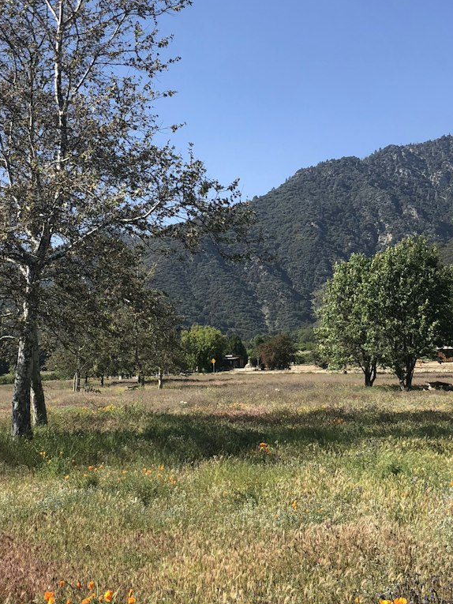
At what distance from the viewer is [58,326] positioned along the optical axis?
47.2 ft

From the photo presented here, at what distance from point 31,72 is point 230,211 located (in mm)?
6118

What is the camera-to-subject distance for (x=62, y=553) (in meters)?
5.75

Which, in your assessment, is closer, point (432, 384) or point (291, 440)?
point (291, 440)

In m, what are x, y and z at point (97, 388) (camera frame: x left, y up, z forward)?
(11.88, -7.81, 53.30)

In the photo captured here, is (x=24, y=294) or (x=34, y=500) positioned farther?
(x=24, y=294)

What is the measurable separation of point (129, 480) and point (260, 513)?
8.92ft

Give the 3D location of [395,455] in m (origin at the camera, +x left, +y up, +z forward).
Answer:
(-2.95, -2.68, 10.87)

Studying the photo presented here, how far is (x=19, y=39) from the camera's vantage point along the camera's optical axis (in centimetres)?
1394

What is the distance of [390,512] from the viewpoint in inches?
287

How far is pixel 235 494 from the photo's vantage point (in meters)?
8.41

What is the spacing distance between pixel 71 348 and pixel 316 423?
6828 millimetres

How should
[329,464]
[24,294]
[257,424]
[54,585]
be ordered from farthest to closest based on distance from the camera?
1. [257,424]
2. [24,294]
3. [329,464]
4. [54,585]

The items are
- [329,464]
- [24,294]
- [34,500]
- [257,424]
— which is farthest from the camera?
[257,424]

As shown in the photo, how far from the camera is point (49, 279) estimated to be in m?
13.8

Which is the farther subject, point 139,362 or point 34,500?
point 139,362

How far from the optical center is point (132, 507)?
303 inches

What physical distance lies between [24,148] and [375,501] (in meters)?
11.5

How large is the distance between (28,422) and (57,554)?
8850 mm

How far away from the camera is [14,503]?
7905 millimetres

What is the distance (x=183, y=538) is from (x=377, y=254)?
37.4 m

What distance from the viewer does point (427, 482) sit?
905cm

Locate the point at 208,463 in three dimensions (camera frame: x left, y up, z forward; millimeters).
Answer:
(353, -2923, 10861)
